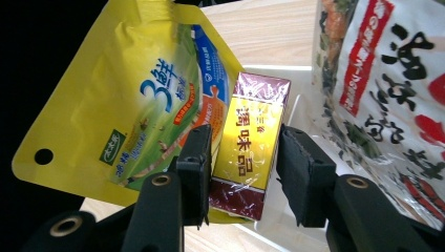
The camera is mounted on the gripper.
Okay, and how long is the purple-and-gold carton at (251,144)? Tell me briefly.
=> I'd say 2.3 in.
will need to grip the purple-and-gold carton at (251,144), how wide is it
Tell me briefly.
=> Looks like 0.9 in.
